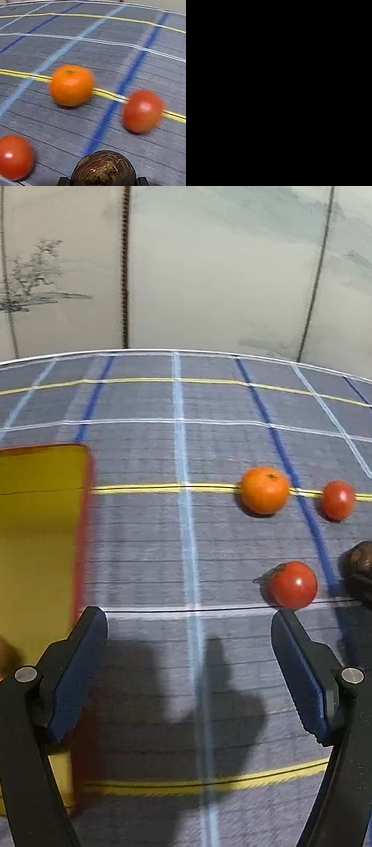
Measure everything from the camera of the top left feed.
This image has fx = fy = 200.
Weighing pixel [139, 0] against the dark brown fruit seen at [104, 179] for camera distance, the nearer is the dark brown fruit seen at [104, 179].
Given pixel [86, 157] and pixel [185, 127], the farther one from the lens is pixel [185, 127].
From the camera, pixel [79, 38] is more distant than pixel [114, 67] by 0.070 m.
In the real scene, pixel [185, 78] and pixel [74, 118] are separated by 0.130 m, point to point.
The distance separating pixel [79, 38] and the dark brown fruit seen at [104, 179] is roughly 0.237 m.
In this photo, of pixel [74, 118] and pixel [185, 78], the one closer to the camera is pixel [74, 118].
